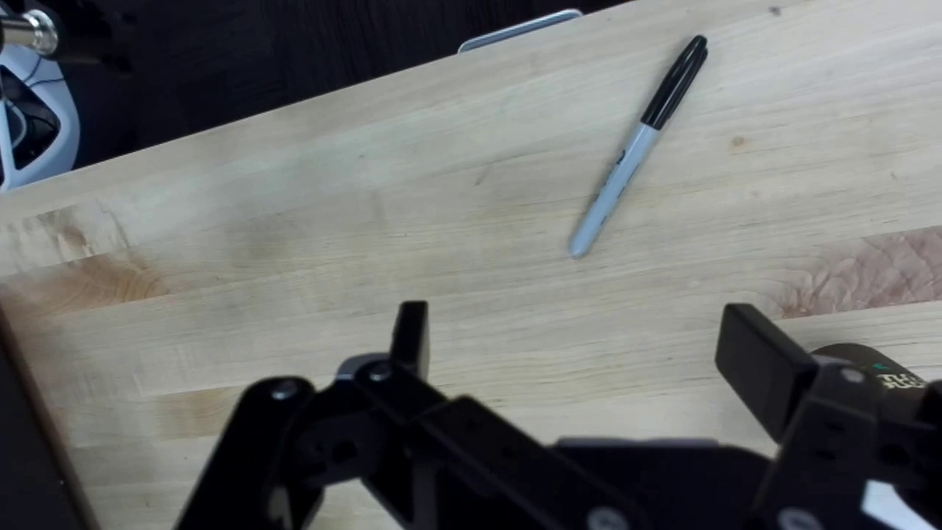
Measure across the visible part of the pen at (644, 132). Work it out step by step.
Physical size: about 14.0 cm
Endpoints: (571, 254), (704, 36)
Apparent size = sqrt((704 - 571)^2 + (254 - 36)^2) = 255 px
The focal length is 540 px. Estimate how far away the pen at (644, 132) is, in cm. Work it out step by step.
Depth = focal length * physical size / apparent size = 540 * 14.0 / 255 = 29.6 cm
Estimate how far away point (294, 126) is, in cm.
36.7
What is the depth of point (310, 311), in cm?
40.5
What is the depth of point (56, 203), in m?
0.441
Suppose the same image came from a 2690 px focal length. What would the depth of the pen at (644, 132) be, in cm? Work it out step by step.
Depth = focal length * physical size / apparent size = 2690 * 14.0 / 255 = 147.7 cm
